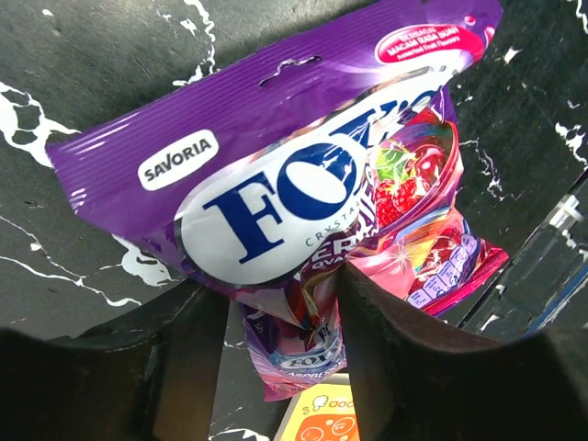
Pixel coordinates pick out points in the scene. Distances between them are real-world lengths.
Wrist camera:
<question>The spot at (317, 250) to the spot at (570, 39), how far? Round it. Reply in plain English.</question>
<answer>Just about 16 cm.</answer>
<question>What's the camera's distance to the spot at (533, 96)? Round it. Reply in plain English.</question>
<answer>The depth is 17 cm.</answer>
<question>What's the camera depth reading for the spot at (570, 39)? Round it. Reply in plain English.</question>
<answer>Close to 16 cm.</answer>
